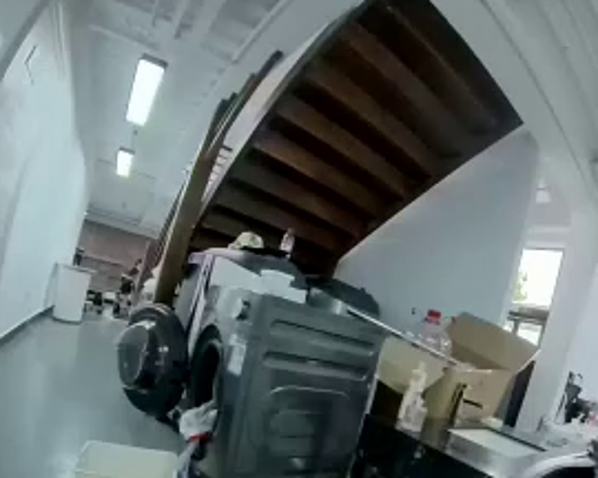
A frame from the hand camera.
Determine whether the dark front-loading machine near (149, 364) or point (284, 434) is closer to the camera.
point (284, 434)

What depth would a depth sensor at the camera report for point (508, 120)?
6.6 feet

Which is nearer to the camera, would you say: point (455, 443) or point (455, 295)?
point (455, 443)

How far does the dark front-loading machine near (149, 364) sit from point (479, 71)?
7.4 feet

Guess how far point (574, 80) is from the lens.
5.6 feet

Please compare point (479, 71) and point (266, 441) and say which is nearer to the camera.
point (266, 441)

